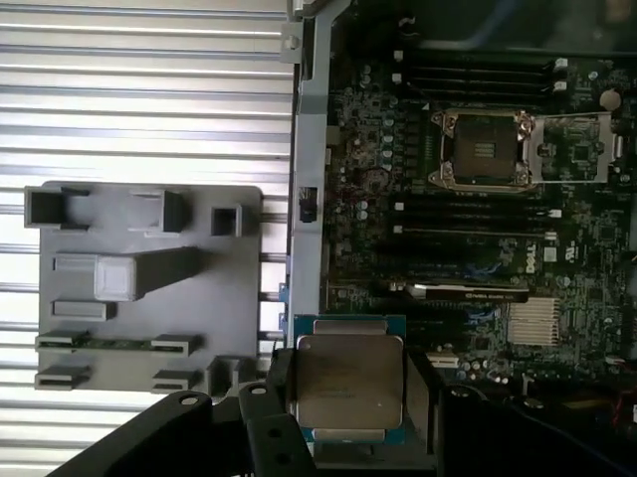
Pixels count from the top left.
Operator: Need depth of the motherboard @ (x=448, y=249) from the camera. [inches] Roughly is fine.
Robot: That's 15 inches.
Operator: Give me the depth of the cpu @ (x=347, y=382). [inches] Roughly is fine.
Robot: That's 6 inches.
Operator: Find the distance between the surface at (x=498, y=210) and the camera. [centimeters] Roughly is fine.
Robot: Close to 37 centimeters.
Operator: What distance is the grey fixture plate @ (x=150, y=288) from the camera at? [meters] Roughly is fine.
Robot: I'd say 0.28 meters.
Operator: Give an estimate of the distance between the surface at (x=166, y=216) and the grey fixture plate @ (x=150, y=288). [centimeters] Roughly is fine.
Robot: Roughly 10 centimeters.
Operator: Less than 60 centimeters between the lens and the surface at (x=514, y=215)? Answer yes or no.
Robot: Yes.
